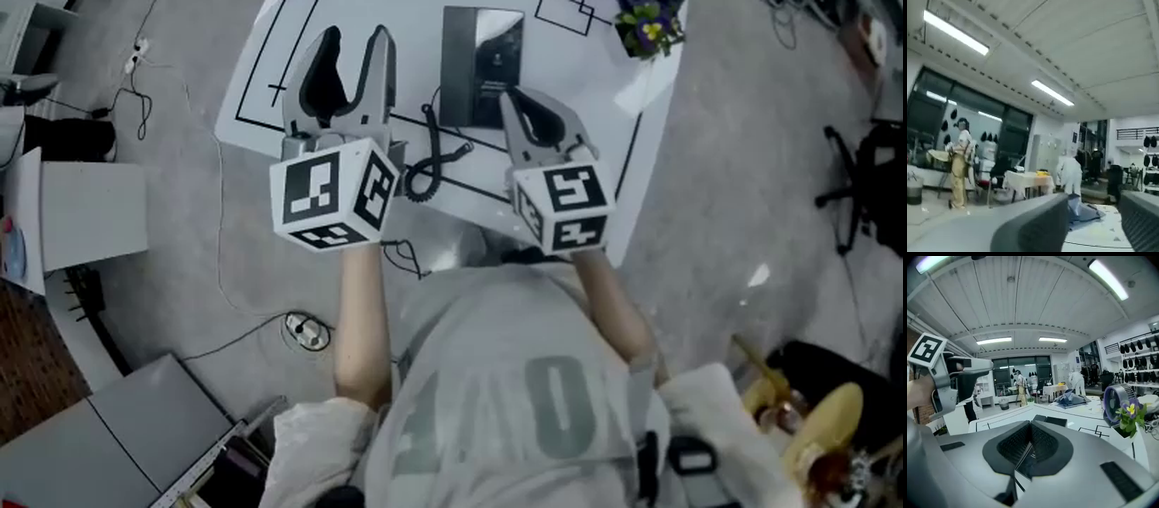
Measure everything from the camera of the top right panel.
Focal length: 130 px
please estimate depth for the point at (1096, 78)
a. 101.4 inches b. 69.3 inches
a
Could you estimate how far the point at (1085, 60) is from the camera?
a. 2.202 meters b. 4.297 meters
a
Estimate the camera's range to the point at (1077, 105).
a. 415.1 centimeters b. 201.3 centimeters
a
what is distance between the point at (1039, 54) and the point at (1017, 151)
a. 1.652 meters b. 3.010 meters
b
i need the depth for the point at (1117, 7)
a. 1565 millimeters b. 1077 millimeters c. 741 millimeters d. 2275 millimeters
b
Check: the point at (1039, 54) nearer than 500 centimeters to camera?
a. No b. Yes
b
